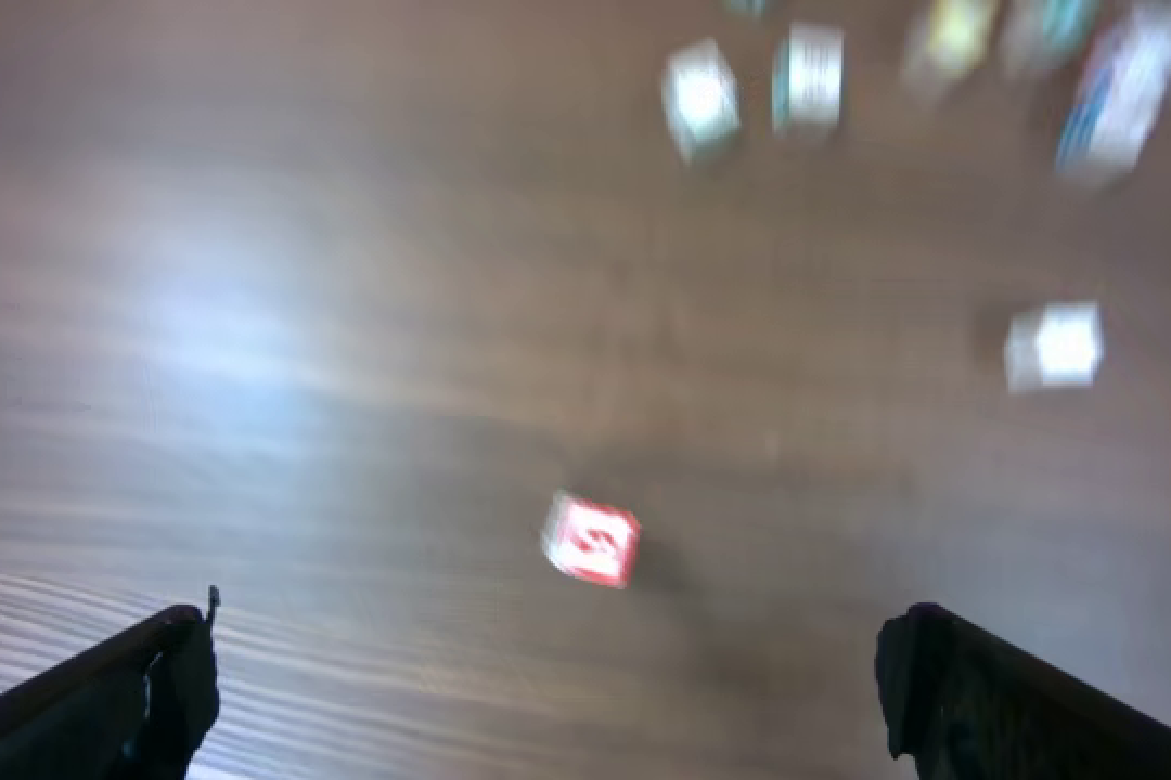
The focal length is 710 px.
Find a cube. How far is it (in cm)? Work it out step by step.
Pixel: (593, 529)
Opposite edges: (579, 576), (601, 506)
Span in pixels = sqrt((601 - 579)^2 + (576 - 506)^2) = 73 px
Real span: about 3.1 cm
Distance = focal length * real span / span in pixels = 710 * 3.1 / 73 = 30.2 cm
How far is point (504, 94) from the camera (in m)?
0.425
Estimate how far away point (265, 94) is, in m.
0.417
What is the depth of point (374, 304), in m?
0.401
